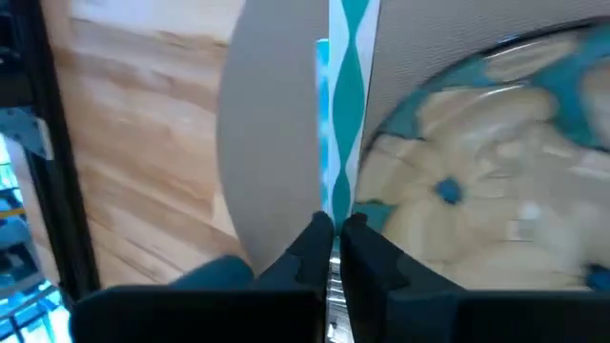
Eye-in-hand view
Input: Say which is nearer to the lens: the point at [510, 255] or the point at [219, 235].
Output: the point at [510, 255]
Input: What's nearer the camera in this picture, the point at [234, 97] or the point at [405, 188]?
Output: the point at [405, 188]
Input: For my depth test, please say which of the point at [96, 79] and the point at [77, 218] is the farther object.
Output: the point at [77, 218]
Input: Range to the point at [387, 272]?
Output: 6.3 centimeters
Input: Between the point at [405, 188] and the point at [96, 79], what's the distance?
Output: 33.2 centimeters
Input: How far is the point at [234, 97] away from the point at [219, 235]?
Output: 14.2 centimeters
Input: Could you tell me how far apart the point at [387, 272] and the point at [510, 255] really are?
Output: 15.5 centimeters
